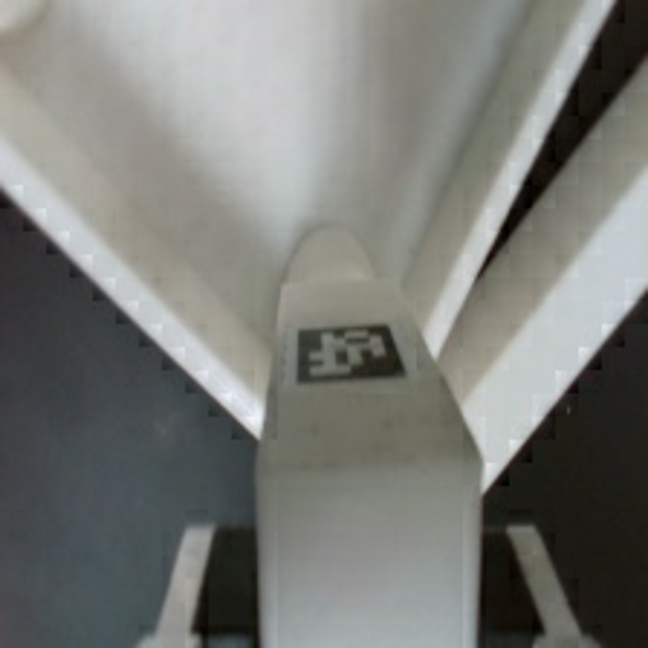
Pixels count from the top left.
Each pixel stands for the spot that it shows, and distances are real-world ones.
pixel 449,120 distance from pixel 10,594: 19.0 centimeters
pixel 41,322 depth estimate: 15.4 centimeters
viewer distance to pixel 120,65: 13.8 centimeters
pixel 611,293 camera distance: 14.0 centimeters
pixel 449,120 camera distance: 15.1 centimeters
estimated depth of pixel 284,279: 15.6 centimeters
